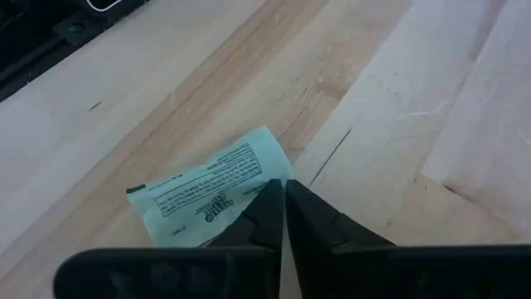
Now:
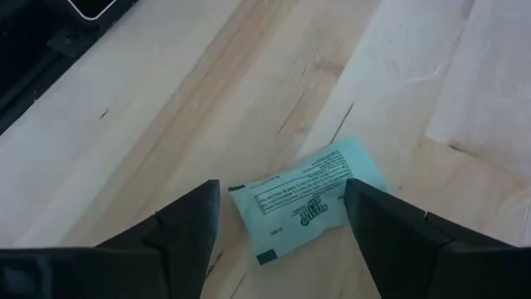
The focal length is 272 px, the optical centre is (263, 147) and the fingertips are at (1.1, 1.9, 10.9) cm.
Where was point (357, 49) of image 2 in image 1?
[361, 76]
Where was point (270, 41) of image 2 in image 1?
[276, 56]
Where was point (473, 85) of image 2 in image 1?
[474, 128]
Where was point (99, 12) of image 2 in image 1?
[110, 4]
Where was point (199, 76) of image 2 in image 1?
[198, 82]
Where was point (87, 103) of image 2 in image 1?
[80, 92]
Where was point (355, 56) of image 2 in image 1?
[358, 82]
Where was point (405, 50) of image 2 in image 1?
[409, 83]
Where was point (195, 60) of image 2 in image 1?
[197, 65]
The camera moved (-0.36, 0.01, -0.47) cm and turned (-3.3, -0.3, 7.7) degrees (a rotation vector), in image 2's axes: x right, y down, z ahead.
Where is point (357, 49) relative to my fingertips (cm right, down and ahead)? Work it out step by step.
Match in image 1: (361, 76)
Lens distortion: small
Without the rotation = (361, 76) rotated by (3.3, 0.3, -7.7) degrees = (353, 46)
Disparity in x = 353 − 357 = -4 px, too small to triangulate
Depth by eye ≈ 14.2 cm
Right of the camera = (x − centre x) × depth / focal length = (357 − 263) × 14.2 / 272 = 4.9 cm
Down from the camera = (y − centre y) × depth / focal length = (49 − 147) × 14.2 / 272 = -5.1 cm
Offset = (right, down, depth) − fingertips = (4.9, -5.1, 14.2) − (1.1, 1.9, 10.9) = (3.8, -7.0, 3.3) cm
Is that point where the fingertips would close? no
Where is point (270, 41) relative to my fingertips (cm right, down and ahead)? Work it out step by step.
Match in image 1: (276, 56)
Lens distortion: small
Without the rotation = (276, 56) rotated by (3.3, 0.3, -7.7) degrees = (264, 37)
Disparity in x = 264 − 270 = -6 px, too small to triangulate
Depth by eye ≈ 14.8 cm
Right of the camera = (x − centre x) × depth / focal length = (270 − 263) × 14.8 / 272 = 0.4 cm
Down from the camera = (y − centre y) × depth / focal length = (41 − 147) × 14.8 / 272 = -5.8 cm
Offset = (right, down, depth) − fingertips = (0.4, -5.8, 14.8) − (1.1, 1.9, 10.9) = (-0.7, -7.7, 3.9) cm
Is that point where the fingertips would close? no
